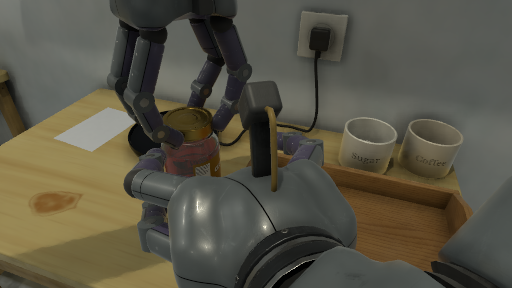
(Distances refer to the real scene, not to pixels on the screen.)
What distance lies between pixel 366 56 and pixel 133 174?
50.8cm

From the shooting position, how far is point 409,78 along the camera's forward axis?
0.601 m

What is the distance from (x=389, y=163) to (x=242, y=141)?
291 millimetres

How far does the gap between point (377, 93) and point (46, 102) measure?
0.919 meters

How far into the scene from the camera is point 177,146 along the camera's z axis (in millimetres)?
343

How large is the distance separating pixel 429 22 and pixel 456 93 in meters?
0.143

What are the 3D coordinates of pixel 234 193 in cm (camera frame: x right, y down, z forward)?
(-1.1, 2.6, 17.1)

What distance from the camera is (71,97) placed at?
912 millimetres

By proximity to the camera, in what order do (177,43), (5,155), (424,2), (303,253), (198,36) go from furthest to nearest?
(177,43), (5,155), (424,2), (198,36), (303,253)

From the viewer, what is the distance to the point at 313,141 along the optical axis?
10.91 inches

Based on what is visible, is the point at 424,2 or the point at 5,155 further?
the point at 5,155

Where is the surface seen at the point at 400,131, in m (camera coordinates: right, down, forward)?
(0.297, -0.026, 0.662)

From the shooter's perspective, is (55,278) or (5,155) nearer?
(55,278)

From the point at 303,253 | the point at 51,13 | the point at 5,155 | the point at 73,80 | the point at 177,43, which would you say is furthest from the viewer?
the point at 73,80

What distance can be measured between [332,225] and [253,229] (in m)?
0.047

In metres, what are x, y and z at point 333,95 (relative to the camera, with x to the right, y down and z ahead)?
(0.160, -0.100, 0.665)

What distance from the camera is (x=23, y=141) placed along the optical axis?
64.3 cm

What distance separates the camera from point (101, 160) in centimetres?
60.1

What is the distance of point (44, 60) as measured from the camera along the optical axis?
34.13 inches

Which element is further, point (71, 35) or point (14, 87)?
point (14, 87)

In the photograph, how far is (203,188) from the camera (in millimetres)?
182

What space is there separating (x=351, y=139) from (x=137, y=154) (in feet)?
1.273

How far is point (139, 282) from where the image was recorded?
0.403 metres
